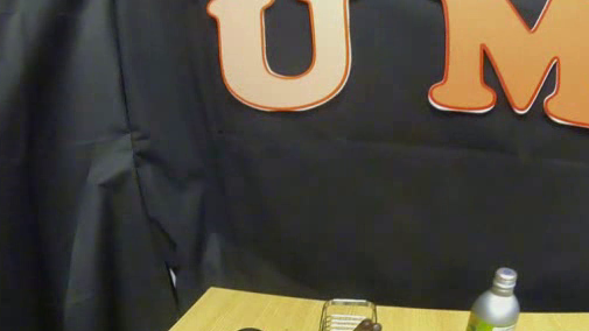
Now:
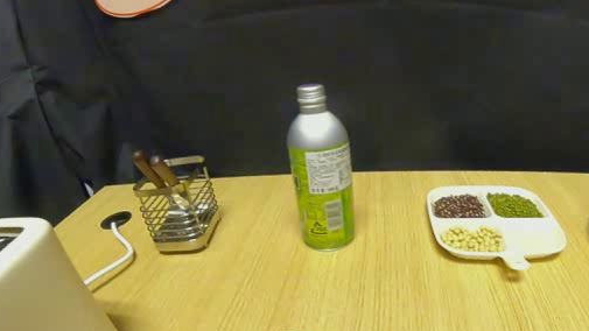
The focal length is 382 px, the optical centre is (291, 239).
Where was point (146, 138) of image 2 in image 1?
[237, 232]
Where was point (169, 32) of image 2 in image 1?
[303, 137]
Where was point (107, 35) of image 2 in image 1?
[223, 117]
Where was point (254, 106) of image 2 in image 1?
[377, 233]
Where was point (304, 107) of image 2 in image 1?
[497, 289]
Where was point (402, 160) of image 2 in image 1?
hidden
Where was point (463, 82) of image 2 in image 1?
[566, 232]
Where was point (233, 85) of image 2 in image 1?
[363, 207]
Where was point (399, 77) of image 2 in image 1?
[517, 224]
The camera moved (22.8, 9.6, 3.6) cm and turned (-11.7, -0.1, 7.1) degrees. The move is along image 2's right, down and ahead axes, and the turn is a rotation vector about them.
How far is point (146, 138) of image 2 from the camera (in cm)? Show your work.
In image 1: (237, 232)
Lens distortion: too large to triangulate
Depth ≈ 81.2 cm
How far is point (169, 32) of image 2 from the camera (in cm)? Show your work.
In image 1: (303, 137)
Lens distortion: too large to triangulate
Depth ≈ 60.3 cm
